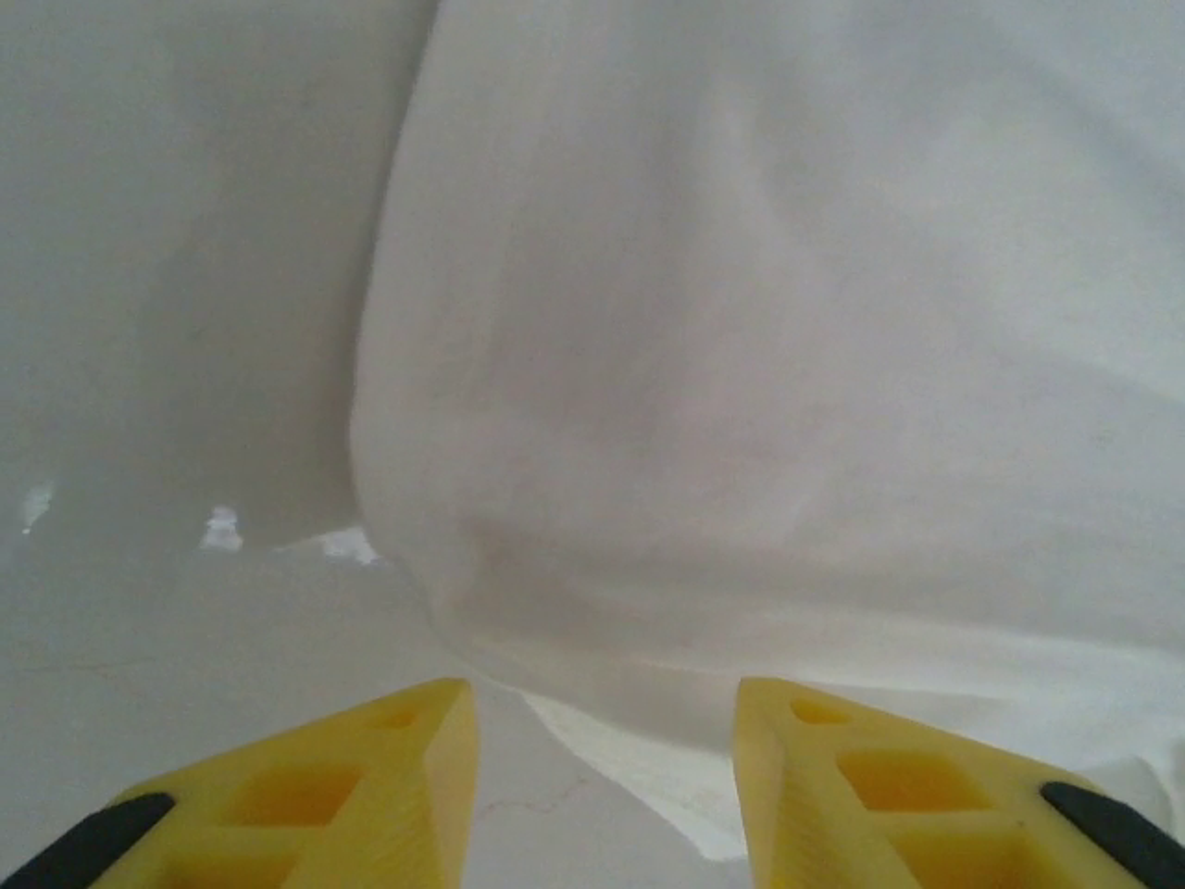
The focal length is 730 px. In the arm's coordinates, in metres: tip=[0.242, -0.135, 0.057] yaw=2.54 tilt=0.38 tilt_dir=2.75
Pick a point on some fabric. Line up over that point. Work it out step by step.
Fabric: pixel (771, 352)
Where the gripper would land: (525, 570)
Error right in the picture ≈ 0.045 m
Error up in the picture ≈ 0.035 m
Picture right, in the arm's axes = (cos(yaw), sin(yaw)) = (cos(2.54), sin(2.54)) = (-0.824, 0.566)
Picture up, in the arm's axes = (-sin(yaw), cos(yaw)) = (-0.566, -0.824)
Move = error right × picture right + error up × picture up = 0.045 × (-0.824, 0.566) + 0.035 × (-0.566, -0.824) = (-0.057, -0.003) m
Goal = tip + move = (0.242, -0.135) + (-0.057, -0.003) = (0.185, -0.138) m
Length of the move = √((-0.057)² + (-0.003)²) = 0.057 m
Lined up already (within 0.02 m)? 0.057 ≥ 0.02, so no
